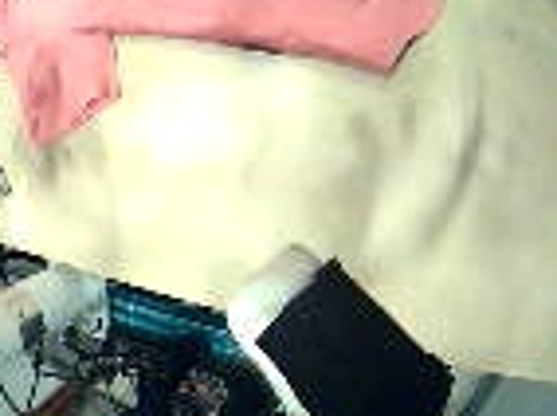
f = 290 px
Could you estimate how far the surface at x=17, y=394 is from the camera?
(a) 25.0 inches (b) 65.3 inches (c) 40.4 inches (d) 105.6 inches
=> c
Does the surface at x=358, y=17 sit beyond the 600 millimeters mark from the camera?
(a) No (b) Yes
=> a
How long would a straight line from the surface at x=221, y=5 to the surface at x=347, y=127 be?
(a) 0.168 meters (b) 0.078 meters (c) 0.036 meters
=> a
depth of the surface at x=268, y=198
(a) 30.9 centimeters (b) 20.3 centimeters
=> a
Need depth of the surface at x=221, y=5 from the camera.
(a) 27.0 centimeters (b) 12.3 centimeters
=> a
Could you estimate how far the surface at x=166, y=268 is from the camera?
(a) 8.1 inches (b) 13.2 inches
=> b
